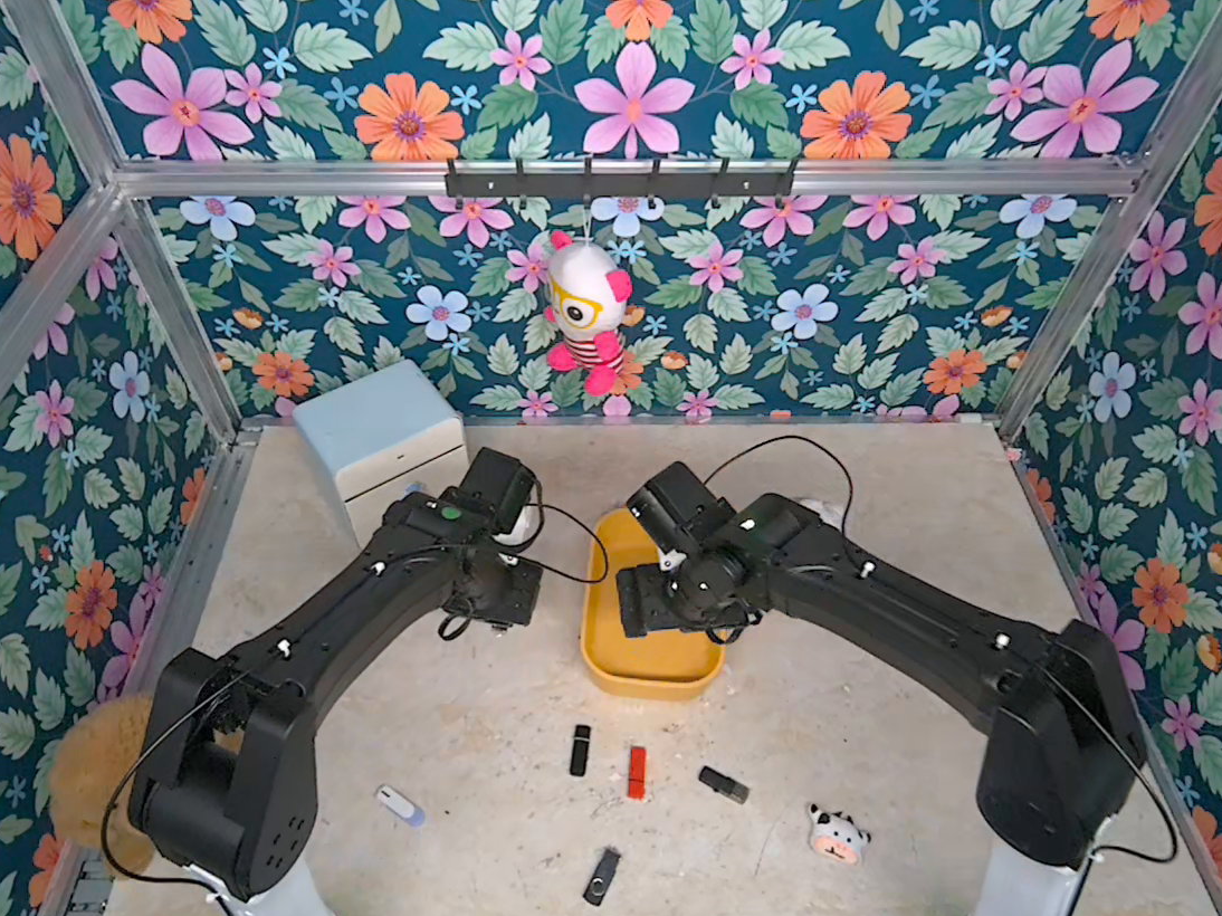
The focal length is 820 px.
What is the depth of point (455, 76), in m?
0.878
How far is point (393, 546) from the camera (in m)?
0.607
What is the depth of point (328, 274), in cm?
107.2
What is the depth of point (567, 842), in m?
0.855
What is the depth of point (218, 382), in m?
1.204
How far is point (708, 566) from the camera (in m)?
0.632
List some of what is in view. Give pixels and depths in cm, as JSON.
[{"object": "white usb flash drive", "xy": [392, 799], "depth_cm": 87.2}, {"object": "dark grey usb flash drive", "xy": [715, 780], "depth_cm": 88.6}, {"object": "black hook rail", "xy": [519, 182], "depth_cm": 93.6}, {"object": "small cow figurine", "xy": [839, 838], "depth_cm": 82.6}, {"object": "black swivel usb flash drive", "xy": [598, 887], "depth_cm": 81.3}, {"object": "pink white doll toy", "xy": [590, 298], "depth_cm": 99.1}]
